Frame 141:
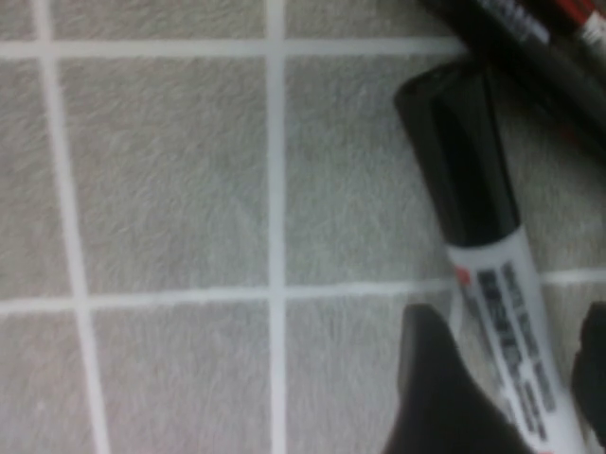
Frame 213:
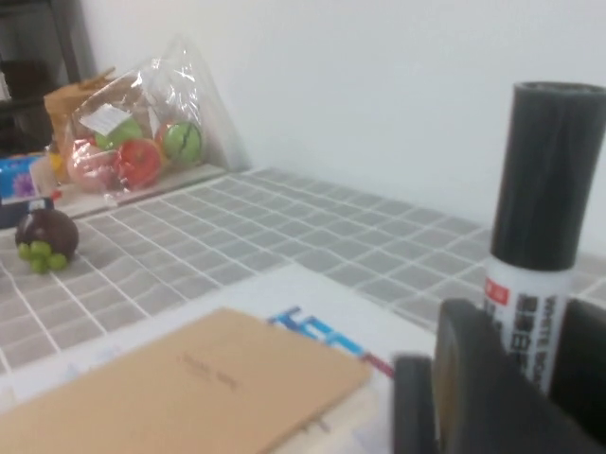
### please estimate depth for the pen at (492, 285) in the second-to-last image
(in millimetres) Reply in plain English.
Estimated at 117 millimeters.

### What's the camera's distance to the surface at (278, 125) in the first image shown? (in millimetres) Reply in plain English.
Somewhere near 112 millimeters.

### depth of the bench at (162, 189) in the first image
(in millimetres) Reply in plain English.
About 114 millimeters from the camera.

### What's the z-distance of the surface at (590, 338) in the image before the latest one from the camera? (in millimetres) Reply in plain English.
Roughly 110 millimeters from the viewpoint.

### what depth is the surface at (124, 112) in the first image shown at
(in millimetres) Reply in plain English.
That's 108 millimeters.

